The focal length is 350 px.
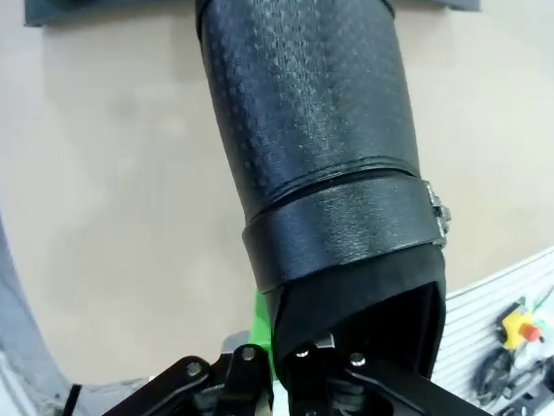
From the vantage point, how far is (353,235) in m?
0.093

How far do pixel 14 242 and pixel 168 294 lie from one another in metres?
0.175

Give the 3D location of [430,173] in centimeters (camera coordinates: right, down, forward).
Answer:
(18.3, -4.2, 39.5)

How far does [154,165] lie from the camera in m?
0.317

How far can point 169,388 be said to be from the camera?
9.2 centimetres

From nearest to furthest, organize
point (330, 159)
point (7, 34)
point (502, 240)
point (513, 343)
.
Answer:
1. point (330, 159)
2. point (7, 34)
3. point (502, 240)
4. point (513, 343)

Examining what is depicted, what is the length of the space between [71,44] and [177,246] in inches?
8.93

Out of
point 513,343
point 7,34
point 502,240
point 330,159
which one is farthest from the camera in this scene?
point 513,343

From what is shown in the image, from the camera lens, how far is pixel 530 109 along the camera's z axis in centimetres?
42.7

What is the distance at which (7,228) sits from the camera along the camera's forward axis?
28.6cm

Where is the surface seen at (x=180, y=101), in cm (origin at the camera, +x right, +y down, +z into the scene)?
(-9.0, -9.9, 31.2)

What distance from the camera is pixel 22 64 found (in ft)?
0.856

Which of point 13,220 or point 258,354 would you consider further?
point 13,220

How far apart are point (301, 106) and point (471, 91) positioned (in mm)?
401

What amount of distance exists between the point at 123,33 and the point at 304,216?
0.293 m

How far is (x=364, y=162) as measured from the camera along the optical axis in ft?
0.319

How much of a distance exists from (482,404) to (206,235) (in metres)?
0.876

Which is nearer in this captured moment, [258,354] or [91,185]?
[258,354]

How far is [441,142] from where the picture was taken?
392 mm

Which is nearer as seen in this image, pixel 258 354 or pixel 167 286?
pixel 258 354

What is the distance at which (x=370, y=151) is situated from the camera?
9.8 centimetres

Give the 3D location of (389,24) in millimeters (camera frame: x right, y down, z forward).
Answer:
(40, -66, 111)
